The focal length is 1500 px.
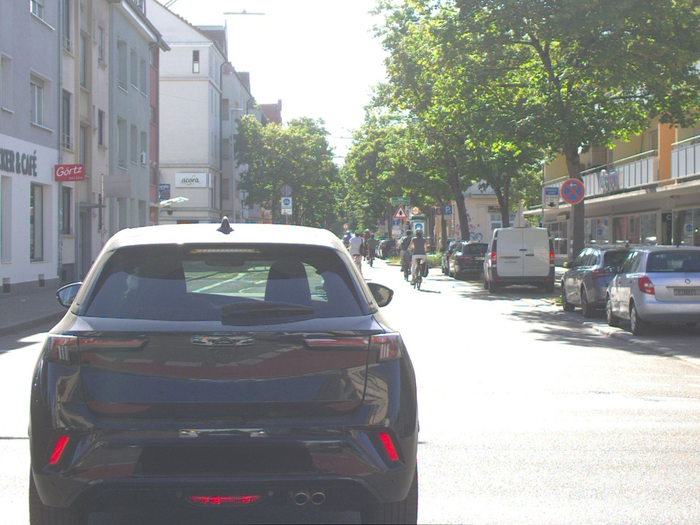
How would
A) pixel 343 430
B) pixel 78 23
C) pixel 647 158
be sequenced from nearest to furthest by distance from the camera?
pixel 343 430, pixel 78 23, pixel 647 158

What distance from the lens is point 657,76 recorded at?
3259 centimetres

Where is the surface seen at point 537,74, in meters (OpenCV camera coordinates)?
(4.95, -4.92, 39.58)

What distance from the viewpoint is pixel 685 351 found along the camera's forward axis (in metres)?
21.7

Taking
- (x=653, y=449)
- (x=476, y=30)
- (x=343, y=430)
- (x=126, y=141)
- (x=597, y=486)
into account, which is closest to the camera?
(x=343, y=430)

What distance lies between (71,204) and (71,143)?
1745 mm

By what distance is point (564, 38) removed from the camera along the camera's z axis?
105ft

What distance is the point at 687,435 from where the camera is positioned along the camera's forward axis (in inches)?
447

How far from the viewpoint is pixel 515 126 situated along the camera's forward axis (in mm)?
35534

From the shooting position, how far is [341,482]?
6464 millimetres

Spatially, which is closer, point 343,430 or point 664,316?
point 343,430

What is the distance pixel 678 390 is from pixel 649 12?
17437 millimetres

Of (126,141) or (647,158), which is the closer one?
(126,141)

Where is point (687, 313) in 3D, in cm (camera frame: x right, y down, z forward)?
(551, 83, 2450)

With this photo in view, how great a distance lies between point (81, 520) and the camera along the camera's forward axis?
6.51 m

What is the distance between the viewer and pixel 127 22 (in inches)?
2079

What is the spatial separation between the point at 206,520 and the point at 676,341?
16888mm

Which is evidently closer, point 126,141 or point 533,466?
point 533,466

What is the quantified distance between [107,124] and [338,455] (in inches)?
1721

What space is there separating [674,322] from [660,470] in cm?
1578

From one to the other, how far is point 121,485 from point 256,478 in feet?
1.95

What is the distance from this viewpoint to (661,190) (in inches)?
1818

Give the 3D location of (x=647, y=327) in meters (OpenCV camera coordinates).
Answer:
(4.98, 1.09, 25.17)
